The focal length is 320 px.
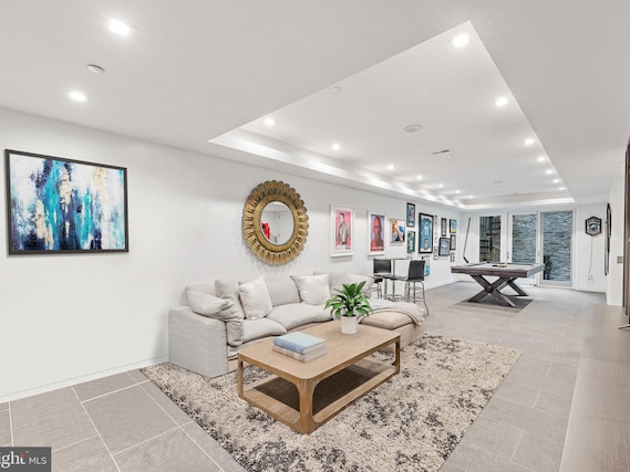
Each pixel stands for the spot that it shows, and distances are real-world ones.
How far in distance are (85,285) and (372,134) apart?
3.48m

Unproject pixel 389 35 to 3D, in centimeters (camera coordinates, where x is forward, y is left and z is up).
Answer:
(167, -39, 105)

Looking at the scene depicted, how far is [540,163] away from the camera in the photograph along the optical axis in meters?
5.23

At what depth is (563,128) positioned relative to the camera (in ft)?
9.57

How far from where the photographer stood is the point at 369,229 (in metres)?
6.55

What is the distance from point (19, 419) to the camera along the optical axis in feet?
8.09

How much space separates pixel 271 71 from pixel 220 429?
2.44 metres

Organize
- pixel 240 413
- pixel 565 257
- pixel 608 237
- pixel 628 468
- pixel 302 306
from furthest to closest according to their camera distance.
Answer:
pixel 565 257, pixel 608 237, pixel 302 306, pixel 240 413, pixel 628 468

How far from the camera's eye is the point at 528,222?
9.67 meters

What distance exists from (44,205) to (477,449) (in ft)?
12.7

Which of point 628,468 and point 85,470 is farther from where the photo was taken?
point 85,470

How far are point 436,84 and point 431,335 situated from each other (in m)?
3.22

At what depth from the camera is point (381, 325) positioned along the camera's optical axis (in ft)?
12.5

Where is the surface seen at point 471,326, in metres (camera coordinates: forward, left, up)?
(4.89, -2.43, -1.41)

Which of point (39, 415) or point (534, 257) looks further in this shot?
point (534, 257)

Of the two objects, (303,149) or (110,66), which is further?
(303,149)

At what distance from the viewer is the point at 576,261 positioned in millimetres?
8779

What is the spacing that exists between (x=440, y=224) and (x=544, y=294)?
3.16m

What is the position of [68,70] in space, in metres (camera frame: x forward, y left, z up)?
(2.12, 1.57, 1.06)

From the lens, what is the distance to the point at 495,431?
2.18 meters

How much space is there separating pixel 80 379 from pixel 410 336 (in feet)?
11.4

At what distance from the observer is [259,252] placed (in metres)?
4.51

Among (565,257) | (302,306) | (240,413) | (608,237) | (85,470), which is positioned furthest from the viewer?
(565,257)
